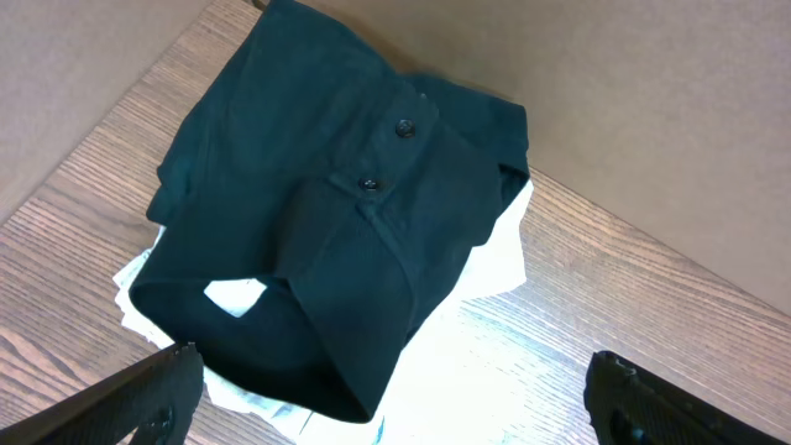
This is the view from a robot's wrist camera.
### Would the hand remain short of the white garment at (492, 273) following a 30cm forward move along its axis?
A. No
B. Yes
A. No

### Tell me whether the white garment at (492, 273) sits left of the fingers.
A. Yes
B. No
B. No

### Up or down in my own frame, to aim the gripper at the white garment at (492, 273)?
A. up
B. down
B. down

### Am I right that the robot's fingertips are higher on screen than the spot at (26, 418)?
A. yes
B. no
A. yes

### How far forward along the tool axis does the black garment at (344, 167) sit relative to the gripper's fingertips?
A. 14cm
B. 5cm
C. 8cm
A. 14cm

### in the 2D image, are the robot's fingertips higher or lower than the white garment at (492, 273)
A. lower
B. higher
A. lower

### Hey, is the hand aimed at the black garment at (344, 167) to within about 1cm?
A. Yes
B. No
B. No

